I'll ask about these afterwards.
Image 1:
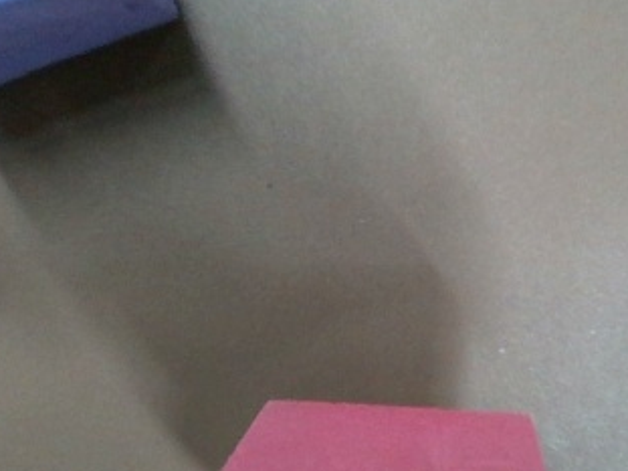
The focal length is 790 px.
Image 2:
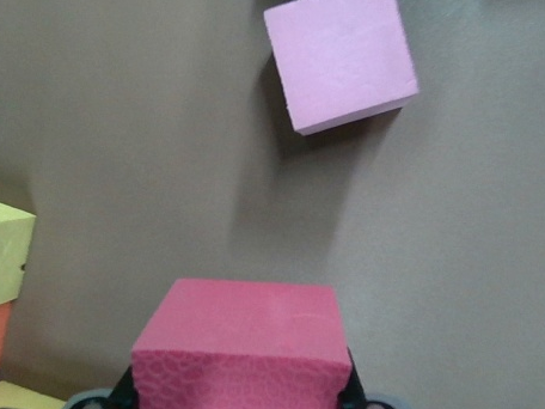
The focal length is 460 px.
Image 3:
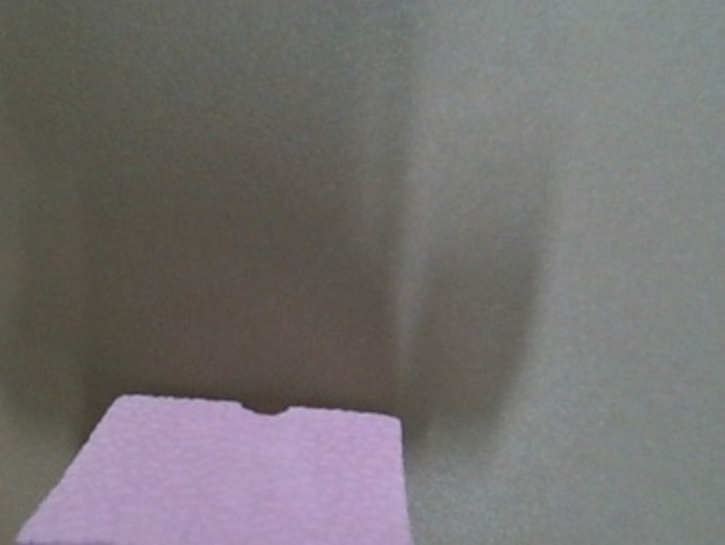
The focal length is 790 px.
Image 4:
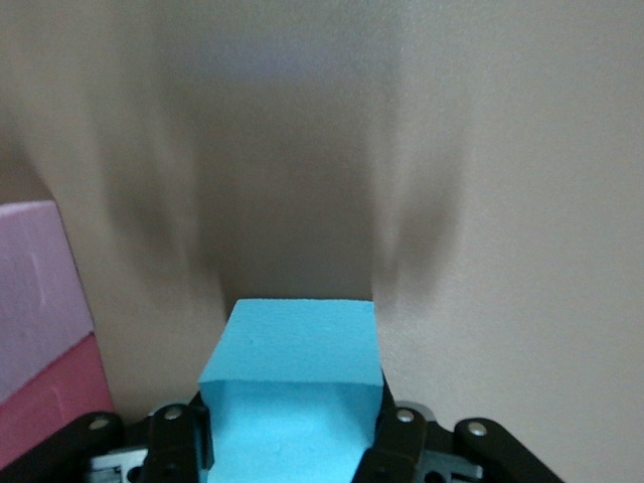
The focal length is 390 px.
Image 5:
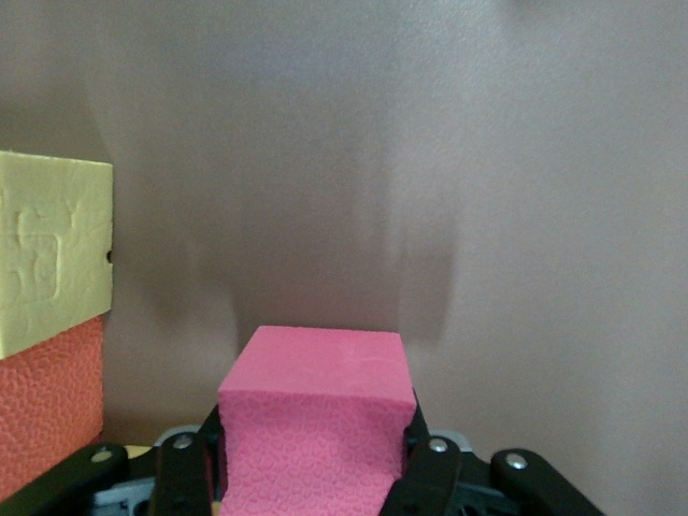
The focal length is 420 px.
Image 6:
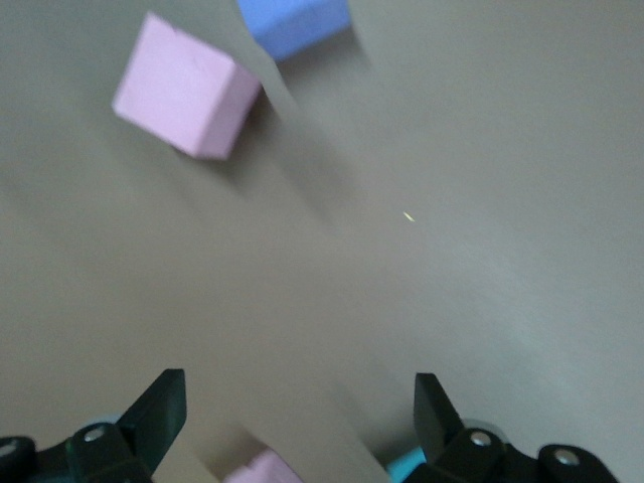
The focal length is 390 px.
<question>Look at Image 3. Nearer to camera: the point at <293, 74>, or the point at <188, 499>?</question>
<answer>The point at <188, 499></answer>
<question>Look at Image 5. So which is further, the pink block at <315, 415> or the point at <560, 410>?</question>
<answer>The point at <560, 410></answer>
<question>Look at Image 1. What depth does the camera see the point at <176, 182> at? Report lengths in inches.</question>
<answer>8.3 inches</answer>
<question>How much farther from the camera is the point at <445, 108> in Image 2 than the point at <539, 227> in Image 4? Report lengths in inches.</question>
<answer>4.5 inches</answer>
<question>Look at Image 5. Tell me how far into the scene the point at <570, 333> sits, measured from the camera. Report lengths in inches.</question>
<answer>7.1 inches</answer>
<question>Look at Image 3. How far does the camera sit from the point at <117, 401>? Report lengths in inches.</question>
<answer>6.4 inches</answer>
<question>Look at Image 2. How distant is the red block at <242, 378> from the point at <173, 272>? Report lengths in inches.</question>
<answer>7.6 inches</answer>
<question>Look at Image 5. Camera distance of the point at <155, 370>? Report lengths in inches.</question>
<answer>7.4 inches</answer>
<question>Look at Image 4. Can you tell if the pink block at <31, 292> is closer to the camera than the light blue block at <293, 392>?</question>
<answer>Nope</answer>
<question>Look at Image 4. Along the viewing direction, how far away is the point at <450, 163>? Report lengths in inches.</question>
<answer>5.9 inches</answer>
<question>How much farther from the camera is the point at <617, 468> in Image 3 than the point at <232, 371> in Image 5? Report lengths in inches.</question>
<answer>1.6 inches</answer>
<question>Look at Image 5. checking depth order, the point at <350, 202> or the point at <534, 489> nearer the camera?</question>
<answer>The point at <534, 489></answer>
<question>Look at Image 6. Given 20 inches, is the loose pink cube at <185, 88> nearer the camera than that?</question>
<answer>Yep</answer>
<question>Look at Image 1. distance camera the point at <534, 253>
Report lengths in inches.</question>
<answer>8.0 inches</answer>
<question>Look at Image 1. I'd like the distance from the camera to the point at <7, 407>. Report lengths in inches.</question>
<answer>8.9 inches</answer>
